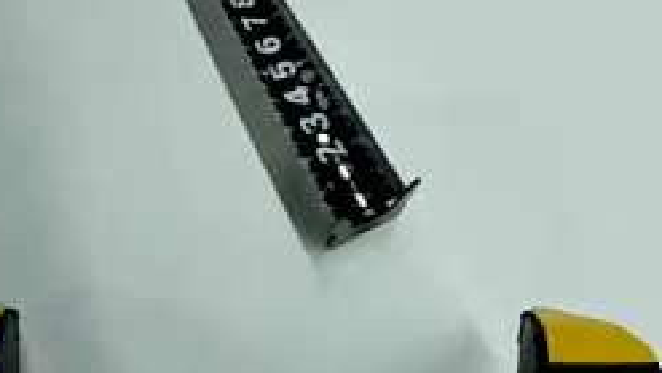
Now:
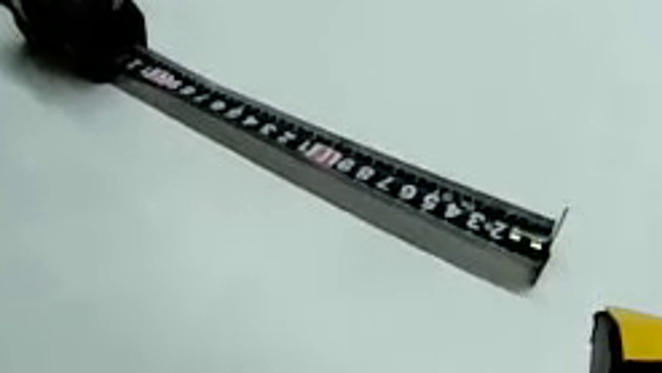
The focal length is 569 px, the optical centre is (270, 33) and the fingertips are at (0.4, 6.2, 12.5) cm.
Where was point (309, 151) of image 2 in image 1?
out of view
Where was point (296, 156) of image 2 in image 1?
out of view
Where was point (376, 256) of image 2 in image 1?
[195, 90]
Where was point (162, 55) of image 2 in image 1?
out of view
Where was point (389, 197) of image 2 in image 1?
[244, 38]
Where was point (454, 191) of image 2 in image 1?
[318, 75]
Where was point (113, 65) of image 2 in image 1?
out of view
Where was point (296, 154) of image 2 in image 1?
out of view
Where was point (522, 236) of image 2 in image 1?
[353, 179]
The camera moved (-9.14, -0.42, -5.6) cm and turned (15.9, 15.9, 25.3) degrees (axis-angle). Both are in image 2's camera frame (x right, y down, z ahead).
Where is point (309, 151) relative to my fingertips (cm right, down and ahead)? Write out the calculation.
Match in image 1: out of view, so can't triangulate
Depth by eye ≈ 24.4 cm
Right of the camera = (x - centre x) × depth / focal length = (309 - 270) × 24.4 / 569 = 1.7 cm
Down from the camera = (y - centre y) × depth / focal length = (151 - 33) × 24.4 / 569 = 5.1 cm
Offset = (right, down, depth) - fingertips = (1.7, 5.1, 24.4) - (0.4, 6.2, 12.5) = (1.3, -1.1, 11.9) cm
Would closing now pinch that exact spot? no
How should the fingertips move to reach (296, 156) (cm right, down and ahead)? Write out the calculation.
Match in image 1: out of view, so can't triangulate
Depth by eye ≈ 24.3 cm
Right of the camera = (x - centre x) × depth / focal length = (296 - 270) × 24.3 / 569 = 1.1 cm
Down from the camera = (y - centre y) × depth / focal length = (156 - 33) × 24.3 / 569 = 5.3 cm
Offset = (right, down, depth) - fingertips = (1.1, 5.3, 24.3) - (0.4, 6.2, 12.5) = (0.7, -0.9, 11.8) cm
Would closing now pinch that exact spot? no
